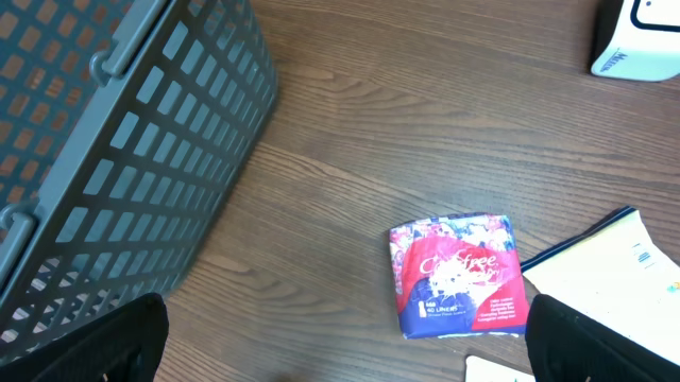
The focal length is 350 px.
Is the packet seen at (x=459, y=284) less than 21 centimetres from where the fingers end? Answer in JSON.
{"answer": false}
